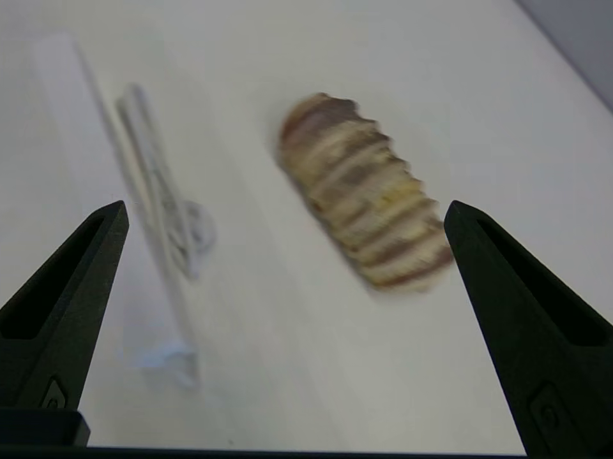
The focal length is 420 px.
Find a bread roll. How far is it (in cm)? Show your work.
Location: (362, 224)
Opposite edges: (297, 103), (430, 285)
Size in pixels = sqrt((430 - 297)**2 + (285 - 103)**2) = 225 px
Real size ~ 15.7 cm
Depth = focal length * real size / size in pixels = 420 * 15.7 / 225 = 29.3 cm
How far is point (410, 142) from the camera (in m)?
0.347
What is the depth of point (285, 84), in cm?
35.1
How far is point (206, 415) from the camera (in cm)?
26.6
